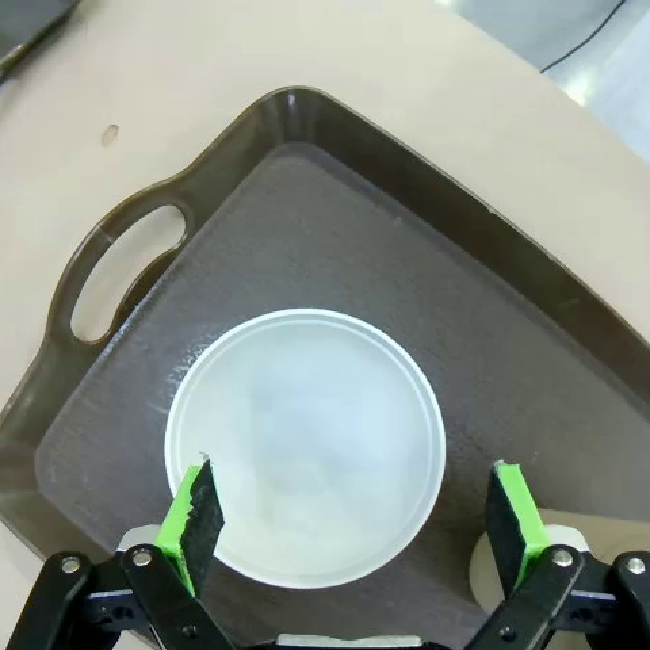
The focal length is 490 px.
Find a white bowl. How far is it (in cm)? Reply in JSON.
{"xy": [310, 412], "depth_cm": 23.0}
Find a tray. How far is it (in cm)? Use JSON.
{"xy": [310, 210], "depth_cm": 26.2}
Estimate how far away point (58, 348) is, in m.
0.215
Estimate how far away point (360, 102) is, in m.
0.279
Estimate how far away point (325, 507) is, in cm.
22.0
